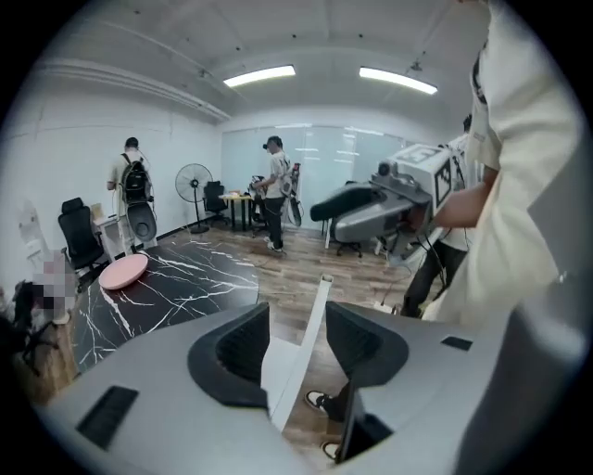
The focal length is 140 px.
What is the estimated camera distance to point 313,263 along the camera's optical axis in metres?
1.909

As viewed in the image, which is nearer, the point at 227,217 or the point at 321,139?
the point at 321,139

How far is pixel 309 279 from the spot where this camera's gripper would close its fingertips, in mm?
1530

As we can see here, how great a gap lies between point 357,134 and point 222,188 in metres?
3.337

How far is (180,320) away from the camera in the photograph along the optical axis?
28.3 centimetres

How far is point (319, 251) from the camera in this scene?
2.218m

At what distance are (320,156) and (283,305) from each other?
2.806 meters

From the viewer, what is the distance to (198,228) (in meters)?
2.653

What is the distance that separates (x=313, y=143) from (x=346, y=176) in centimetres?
99.4

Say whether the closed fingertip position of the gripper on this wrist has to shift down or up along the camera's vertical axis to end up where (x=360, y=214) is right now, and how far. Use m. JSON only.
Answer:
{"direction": "up", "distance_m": 0.075}

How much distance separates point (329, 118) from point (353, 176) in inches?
53.06

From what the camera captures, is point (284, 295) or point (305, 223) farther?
point (305, 223)

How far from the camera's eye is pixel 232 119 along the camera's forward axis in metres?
2.625

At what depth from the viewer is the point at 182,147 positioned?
2.077 meters

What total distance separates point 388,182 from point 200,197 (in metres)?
3.374

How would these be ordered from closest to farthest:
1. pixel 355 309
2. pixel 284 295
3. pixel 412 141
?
1. pixel 355 309
2. pixel 284 295
3. pixel 412 141

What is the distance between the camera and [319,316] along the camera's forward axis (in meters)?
0.226

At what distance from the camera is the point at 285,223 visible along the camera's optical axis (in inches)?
123.53

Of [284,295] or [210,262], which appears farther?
[284,295]

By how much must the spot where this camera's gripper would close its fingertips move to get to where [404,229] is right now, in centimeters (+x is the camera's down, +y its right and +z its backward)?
(-6.2, 12.7, -4.2)

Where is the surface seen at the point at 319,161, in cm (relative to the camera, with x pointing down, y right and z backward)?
(-157.3, 45.1, -271.2)

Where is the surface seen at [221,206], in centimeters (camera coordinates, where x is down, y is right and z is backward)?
(-71.8, -179.1, -303.1)

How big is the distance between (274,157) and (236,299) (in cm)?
168.5

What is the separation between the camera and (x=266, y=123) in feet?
8.453

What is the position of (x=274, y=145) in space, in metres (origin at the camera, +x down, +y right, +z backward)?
(-1.201, -0.301, -1.630)

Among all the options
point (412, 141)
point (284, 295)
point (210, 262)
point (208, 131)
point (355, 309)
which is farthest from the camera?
point (208, 131)

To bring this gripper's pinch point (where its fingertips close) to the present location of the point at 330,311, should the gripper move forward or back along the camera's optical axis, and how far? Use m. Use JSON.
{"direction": "back", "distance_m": 0.020}
